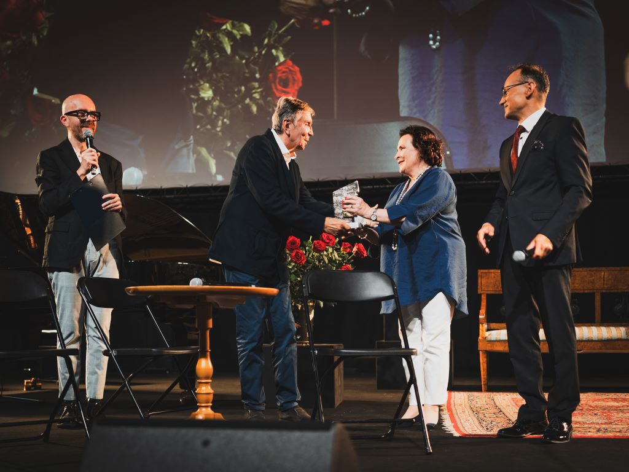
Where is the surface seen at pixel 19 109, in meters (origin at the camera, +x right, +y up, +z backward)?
(-2.94, 1.26, -6.77)

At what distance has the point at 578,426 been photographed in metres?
3.23

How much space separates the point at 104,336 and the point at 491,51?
14.2ft

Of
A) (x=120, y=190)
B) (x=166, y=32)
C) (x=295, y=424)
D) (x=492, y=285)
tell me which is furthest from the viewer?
(x=166, y=32)

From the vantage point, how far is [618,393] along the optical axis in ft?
15.6

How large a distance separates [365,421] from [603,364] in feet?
14.2

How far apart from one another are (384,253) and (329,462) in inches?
93.5

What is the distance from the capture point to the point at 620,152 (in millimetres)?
5645

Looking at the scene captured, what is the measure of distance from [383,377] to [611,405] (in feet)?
5.70

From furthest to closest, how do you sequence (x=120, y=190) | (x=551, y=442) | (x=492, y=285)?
(x=492, y=285) > (x=120, y=190) > (x=551, y=442)

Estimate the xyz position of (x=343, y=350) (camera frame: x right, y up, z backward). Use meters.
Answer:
(0.11, -0.44, -2.63)

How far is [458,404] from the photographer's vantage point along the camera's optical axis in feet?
13.7

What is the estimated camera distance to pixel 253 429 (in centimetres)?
111

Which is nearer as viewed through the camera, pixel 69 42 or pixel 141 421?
pixel 141 421

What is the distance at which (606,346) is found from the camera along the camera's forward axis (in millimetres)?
5223

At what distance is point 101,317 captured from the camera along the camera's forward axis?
345 centimetres

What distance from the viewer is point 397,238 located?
3318 mm

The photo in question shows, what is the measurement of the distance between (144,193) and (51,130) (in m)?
1.14

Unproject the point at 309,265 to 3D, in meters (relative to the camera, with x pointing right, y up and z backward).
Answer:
(-0.03, -0.19, -4.43)

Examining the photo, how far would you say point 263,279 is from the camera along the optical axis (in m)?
3.02

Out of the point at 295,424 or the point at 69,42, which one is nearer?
the point at 295,424

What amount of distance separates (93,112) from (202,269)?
1543mm

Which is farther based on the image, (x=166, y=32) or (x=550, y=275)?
(x=166, y=32)
